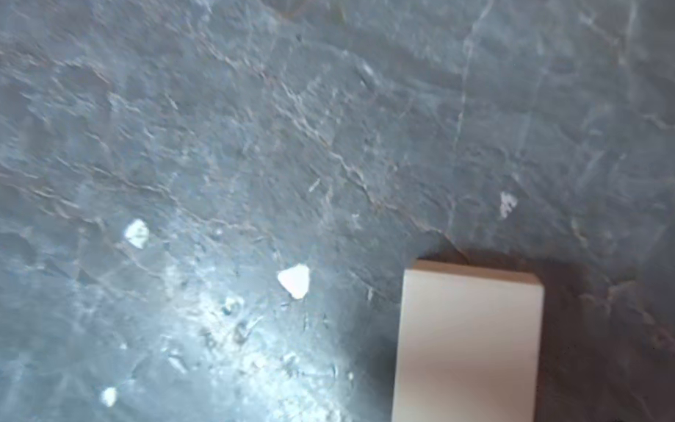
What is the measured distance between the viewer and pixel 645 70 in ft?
0.364

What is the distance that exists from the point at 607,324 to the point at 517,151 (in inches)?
1.80

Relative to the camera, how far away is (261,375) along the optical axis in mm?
142

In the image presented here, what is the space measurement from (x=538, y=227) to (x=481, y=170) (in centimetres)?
2.0

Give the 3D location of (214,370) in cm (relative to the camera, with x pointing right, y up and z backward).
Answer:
(-3.3, -4.0, -14.5)

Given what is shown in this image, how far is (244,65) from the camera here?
0.141 metres

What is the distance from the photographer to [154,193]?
150 mm

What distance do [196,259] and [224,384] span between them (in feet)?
0.107

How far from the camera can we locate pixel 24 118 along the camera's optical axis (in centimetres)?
16.1

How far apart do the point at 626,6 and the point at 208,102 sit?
11.4 centimetres

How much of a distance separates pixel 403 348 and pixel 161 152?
86mm

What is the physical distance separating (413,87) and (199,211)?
0.222ft

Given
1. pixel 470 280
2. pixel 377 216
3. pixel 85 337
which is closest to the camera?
pixel 470 280

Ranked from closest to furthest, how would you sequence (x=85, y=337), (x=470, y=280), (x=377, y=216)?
(x=470, y=280), (x=377, y=216), (x=85, y=337)

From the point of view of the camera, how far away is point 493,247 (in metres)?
0.123

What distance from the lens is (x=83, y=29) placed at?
155 mm

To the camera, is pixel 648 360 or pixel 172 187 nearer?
pixel 648 360

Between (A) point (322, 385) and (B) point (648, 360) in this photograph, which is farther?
(A) point (322, 385)

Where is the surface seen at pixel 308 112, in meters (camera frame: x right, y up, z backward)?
(-0.007, 0.025, -0.136)

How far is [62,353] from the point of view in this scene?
0.159 meters

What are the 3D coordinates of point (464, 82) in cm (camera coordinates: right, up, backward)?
(3.4, 3.1, -12.4)

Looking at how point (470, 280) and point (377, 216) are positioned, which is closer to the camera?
point (470, 280)

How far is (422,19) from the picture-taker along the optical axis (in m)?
0.127
